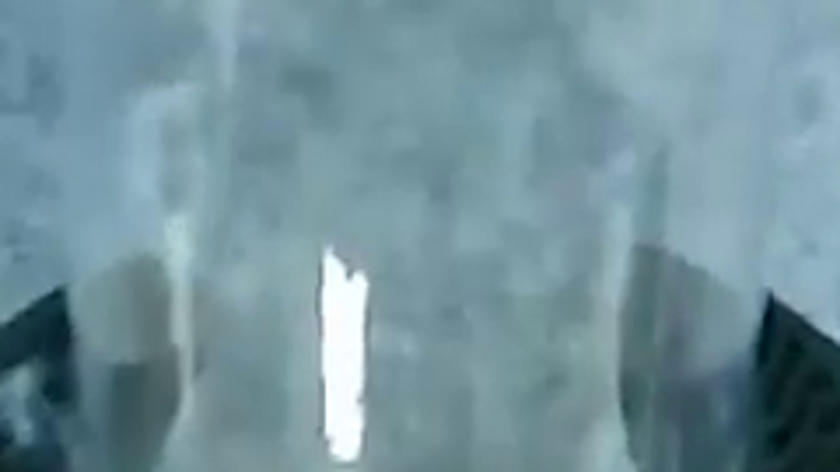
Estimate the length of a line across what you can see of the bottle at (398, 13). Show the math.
True size ~ 5.1 cm
Edges: (71, 13), (782, 13)
Size in pixels = 782 - 71 = 711 px
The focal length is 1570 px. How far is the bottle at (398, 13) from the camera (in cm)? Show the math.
Distance from the camera = focal length * true size / size in pixels = 1570 * 5.1 / 711 = 11.3 cm
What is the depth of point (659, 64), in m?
0.109
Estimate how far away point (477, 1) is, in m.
0.107
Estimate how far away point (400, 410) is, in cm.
11.8
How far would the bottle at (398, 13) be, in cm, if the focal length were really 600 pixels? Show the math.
Distance from the camera = focal length * true size / size in pixels = 600 * 5.1 / 711 = 4.3 cm
